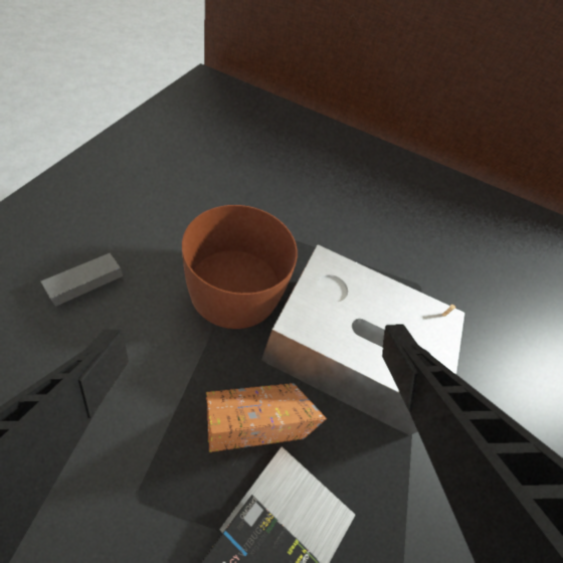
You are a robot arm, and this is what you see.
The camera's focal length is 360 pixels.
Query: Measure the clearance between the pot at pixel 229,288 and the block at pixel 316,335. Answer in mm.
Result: 10 mm
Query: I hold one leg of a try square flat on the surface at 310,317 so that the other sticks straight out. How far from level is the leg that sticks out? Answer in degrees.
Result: 90°
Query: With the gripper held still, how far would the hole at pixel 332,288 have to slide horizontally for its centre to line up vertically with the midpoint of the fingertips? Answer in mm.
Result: 178 mm
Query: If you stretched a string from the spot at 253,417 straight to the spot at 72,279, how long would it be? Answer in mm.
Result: 259 mm
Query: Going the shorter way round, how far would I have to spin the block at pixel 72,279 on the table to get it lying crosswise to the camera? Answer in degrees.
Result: 40°
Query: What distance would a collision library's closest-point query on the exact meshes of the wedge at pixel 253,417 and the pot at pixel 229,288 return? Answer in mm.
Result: 71 mm
